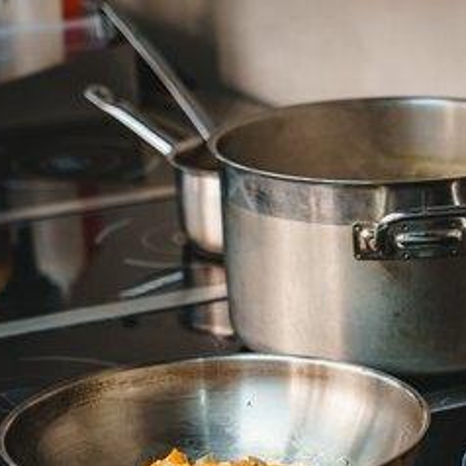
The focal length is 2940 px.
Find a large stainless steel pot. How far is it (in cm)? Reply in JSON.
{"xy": [394, 232], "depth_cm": 201.7}
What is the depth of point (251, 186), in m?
2.07
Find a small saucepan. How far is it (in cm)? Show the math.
Pixel: (185, 167)
Edge pixels: (96, 85), (222, 253)
Span in pixels = √((222 − 96)² + (253 − 85)²) = 210 px
Real span ≈ 17.6 cm
Distance = focal length × real span ÷ span in pixels = 2940 × 17.6 ÷ 210 = 246.4 cm
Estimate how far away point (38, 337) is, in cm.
229.7
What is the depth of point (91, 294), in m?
2.41
